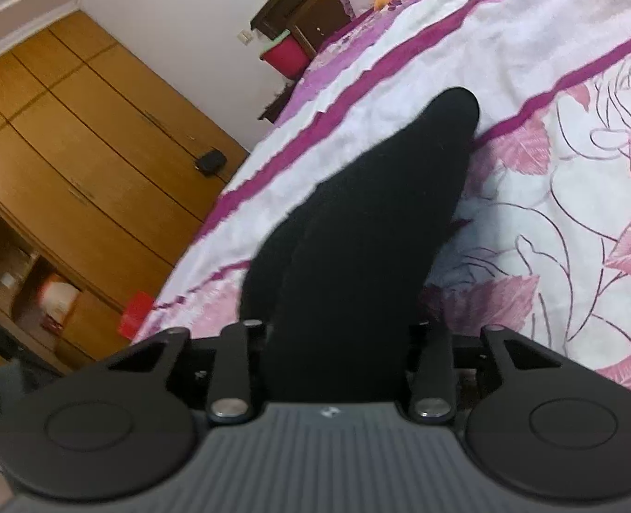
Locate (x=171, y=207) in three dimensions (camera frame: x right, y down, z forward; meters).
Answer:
(-0.961, -0.310, 2.156)

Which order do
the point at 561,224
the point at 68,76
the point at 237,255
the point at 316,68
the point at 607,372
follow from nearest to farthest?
the point at 607,372 < the point at 561,224 < the point at 237,255 < the point at 316,68 < the point at 68,76

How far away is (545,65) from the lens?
165 millimetres

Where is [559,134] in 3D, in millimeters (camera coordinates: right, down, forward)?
(127, -61, 139)

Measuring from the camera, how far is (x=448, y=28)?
1.133 feet

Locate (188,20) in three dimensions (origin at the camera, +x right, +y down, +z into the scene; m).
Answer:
(-0.937, -1.647, 1.925)

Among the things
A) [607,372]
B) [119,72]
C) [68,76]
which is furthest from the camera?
[119,72]

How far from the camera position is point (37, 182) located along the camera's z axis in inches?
61.11

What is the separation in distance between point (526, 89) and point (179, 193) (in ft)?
7.651

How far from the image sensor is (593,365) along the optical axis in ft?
0.256

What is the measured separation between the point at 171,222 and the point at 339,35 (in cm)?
152.3

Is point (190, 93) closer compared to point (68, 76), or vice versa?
point (68, 76)

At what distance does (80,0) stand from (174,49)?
1.188 metres

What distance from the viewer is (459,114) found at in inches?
5.74

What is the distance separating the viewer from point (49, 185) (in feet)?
5.272

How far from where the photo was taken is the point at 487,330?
8.7 centimetres

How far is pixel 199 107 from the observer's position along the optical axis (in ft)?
8.287

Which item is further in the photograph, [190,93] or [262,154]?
[190,93]

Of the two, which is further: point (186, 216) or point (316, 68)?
point (186, 216)

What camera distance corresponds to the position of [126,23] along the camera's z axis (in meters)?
2.005

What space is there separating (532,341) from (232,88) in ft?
8.745

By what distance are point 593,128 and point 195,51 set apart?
267.6cm

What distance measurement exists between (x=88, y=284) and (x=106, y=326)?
0.896ft
